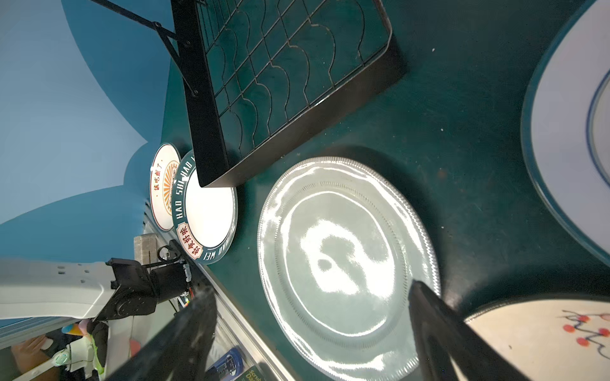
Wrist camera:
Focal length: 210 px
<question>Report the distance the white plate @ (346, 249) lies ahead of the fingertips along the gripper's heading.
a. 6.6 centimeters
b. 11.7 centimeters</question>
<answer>b</answer>
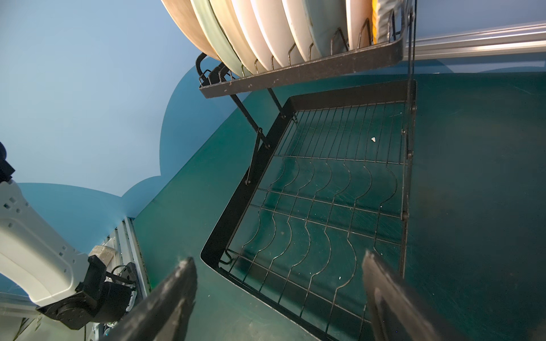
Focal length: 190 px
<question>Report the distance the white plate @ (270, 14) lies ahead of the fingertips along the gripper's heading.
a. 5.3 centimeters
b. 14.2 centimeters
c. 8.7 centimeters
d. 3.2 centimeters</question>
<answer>b</answer>
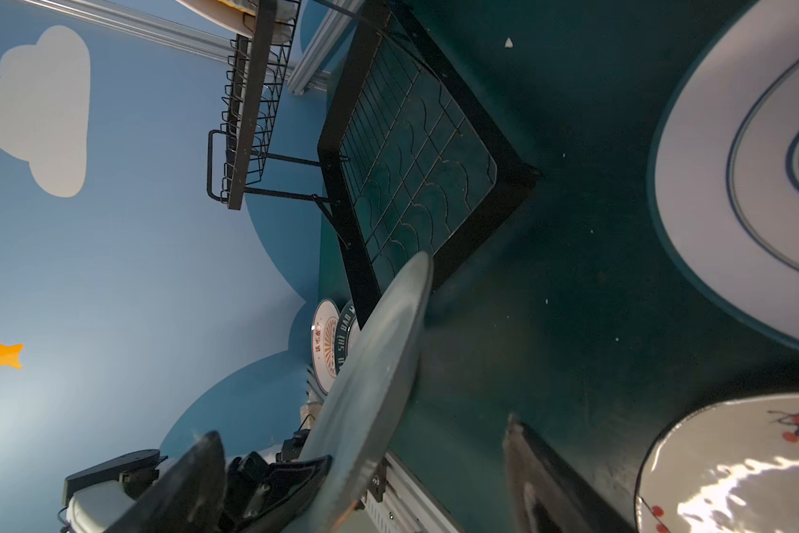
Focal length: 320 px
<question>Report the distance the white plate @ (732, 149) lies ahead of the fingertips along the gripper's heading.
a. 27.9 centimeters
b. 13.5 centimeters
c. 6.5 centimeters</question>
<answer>b</answer>
